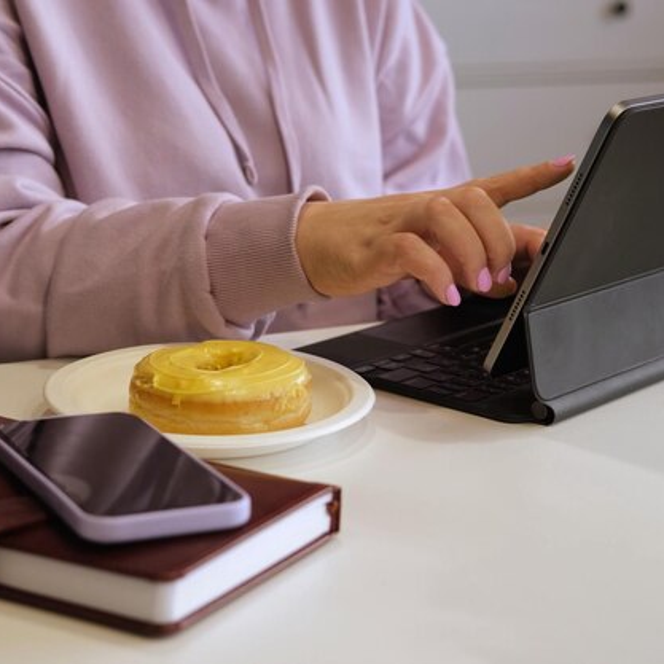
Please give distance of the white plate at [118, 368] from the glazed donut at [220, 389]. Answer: Approximately 0.5 feet.
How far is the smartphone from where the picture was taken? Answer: Approximately 3.3 feet.
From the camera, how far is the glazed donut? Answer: Approximately 3.7 feet.
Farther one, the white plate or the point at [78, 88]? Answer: The point at [78, 88].
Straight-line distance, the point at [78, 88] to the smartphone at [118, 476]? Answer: Approximately 1.7 feet.
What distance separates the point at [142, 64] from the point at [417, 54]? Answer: Approximately 0.9 feet.
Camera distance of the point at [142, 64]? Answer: Approximately 4.9 feet.
